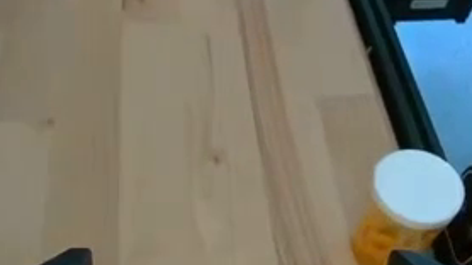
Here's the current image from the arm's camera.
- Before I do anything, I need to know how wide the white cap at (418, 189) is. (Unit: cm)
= 4.6
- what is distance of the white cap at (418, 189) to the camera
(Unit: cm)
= 27.8
